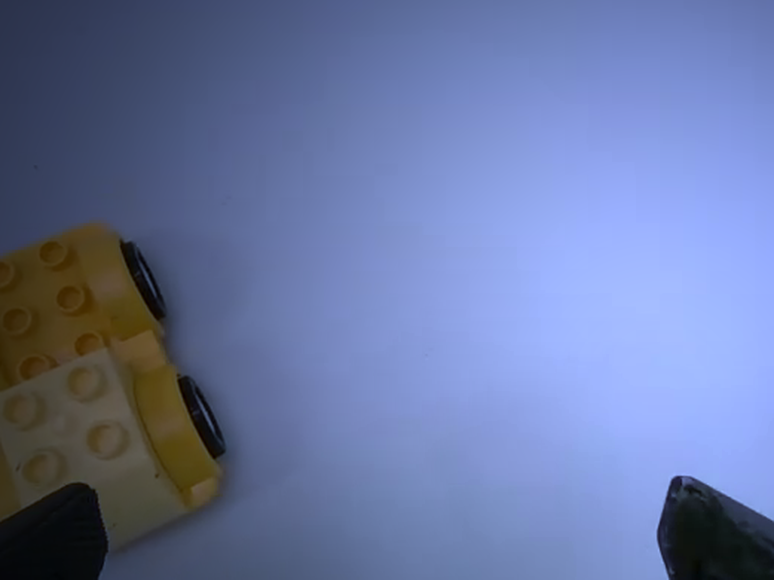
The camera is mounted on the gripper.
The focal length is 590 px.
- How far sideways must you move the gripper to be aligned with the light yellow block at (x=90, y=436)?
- 7.2 cm left
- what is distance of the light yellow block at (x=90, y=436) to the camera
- 14.5 cm
